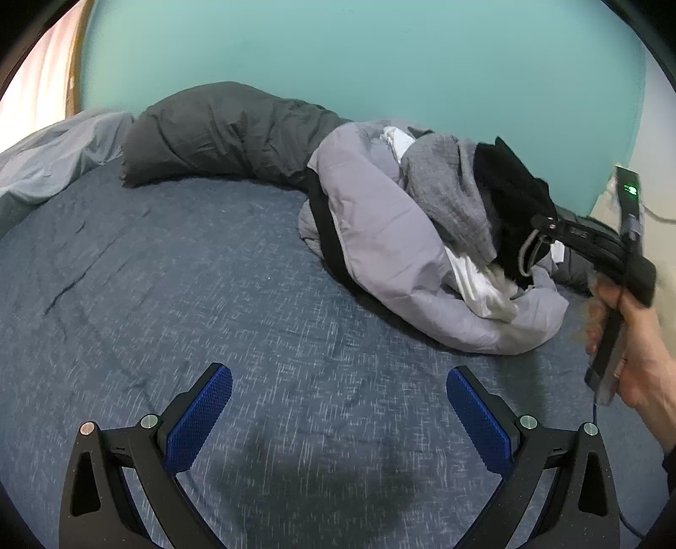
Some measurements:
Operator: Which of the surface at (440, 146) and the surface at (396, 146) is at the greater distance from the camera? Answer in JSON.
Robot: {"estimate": "surface at (396, 146)"}
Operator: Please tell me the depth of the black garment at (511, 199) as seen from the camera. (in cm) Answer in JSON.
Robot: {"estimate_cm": 29.2}
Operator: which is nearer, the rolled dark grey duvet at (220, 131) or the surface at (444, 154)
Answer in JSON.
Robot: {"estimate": "surface at (444, 154)"}
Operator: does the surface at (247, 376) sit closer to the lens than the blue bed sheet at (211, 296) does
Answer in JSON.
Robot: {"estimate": true}
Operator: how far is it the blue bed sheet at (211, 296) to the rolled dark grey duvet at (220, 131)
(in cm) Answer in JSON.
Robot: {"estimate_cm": 37.4}
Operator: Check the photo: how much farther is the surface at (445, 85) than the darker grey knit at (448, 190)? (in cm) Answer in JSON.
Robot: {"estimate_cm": 28.1}
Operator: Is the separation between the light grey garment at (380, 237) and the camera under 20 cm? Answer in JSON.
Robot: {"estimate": false}
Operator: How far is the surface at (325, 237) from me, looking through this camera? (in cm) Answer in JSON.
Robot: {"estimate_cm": 37.2}
